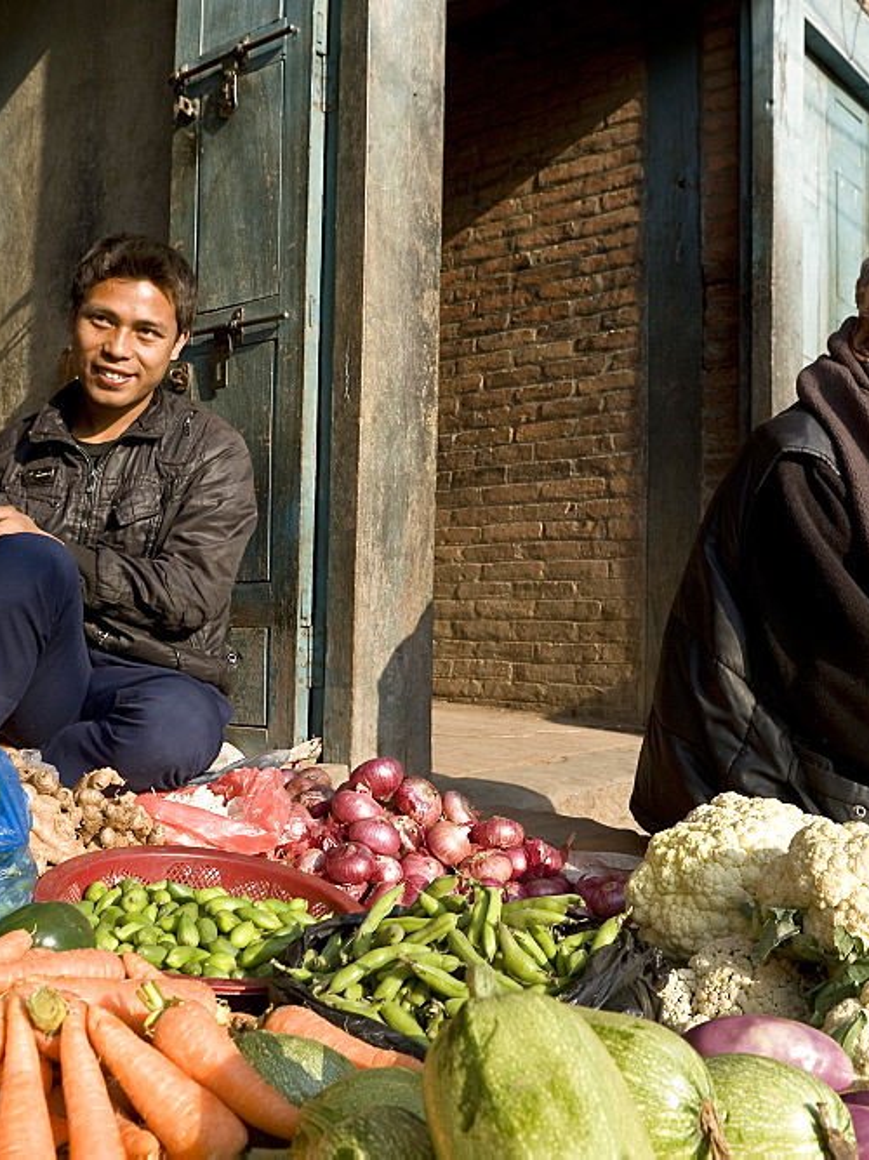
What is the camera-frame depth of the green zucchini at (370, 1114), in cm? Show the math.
Edges: (290, 1150), (433, 1150)
Actual size parallel to the image plane ≈ 16.7 cm
Size in pixels = 433 − 290 = 143 px
Focal length ≈ 1140 px
Depth = focal length × actual size / size in pixels = 1140 × 16.7 / 143 = 133.1 cm
